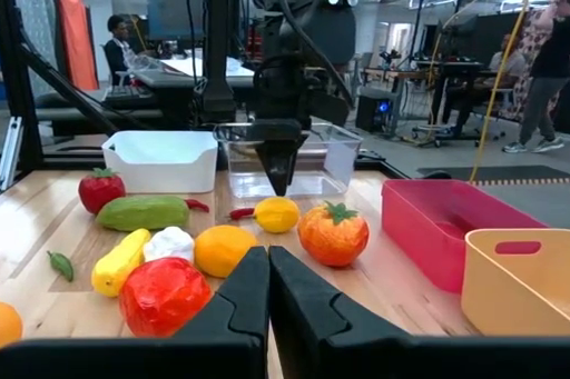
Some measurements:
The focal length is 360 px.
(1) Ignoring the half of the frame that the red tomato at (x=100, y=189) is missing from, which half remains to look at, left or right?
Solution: left
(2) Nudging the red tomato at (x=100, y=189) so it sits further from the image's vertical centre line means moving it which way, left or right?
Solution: left
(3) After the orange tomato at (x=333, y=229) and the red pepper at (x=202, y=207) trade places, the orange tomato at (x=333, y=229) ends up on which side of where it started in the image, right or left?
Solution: left
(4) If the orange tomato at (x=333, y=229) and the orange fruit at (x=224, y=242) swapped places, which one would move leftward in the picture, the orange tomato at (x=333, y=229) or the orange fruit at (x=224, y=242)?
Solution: the orange tomato
